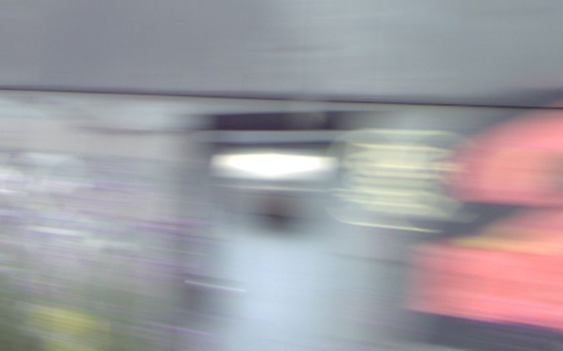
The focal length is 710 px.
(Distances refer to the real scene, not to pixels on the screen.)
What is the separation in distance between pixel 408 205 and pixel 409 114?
46 cm

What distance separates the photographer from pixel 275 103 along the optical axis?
4.17 m

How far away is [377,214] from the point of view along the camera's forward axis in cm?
384

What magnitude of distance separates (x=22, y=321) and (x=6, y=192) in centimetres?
92

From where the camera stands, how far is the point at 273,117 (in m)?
4.21

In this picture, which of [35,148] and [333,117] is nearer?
[333,117]

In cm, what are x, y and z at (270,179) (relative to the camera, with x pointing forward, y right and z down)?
(418, -8, 2)

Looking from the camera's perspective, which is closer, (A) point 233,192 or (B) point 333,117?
(B) point 333,117

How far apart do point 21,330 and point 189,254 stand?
1.19 metres

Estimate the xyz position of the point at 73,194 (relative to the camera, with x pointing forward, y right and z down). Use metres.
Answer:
(4.48, -1.34, 0.11)

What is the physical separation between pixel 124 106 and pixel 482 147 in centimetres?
211

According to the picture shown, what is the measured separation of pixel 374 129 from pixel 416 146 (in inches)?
8.9

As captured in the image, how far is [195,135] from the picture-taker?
439cm

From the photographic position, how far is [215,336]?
14.3 ft

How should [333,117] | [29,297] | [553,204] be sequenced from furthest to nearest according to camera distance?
[29,297] > [333,117] > [553,204]

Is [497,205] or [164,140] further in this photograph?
[164,140]

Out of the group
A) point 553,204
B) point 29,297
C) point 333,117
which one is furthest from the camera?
point 29,297

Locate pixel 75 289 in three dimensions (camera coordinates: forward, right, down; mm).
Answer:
(4282, -1285, 680)

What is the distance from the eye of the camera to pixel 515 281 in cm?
357

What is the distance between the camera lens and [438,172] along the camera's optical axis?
3.79m

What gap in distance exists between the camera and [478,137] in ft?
12.5

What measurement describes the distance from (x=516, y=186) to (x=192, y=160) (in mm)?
1763

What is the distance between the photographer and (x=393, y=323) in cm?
367
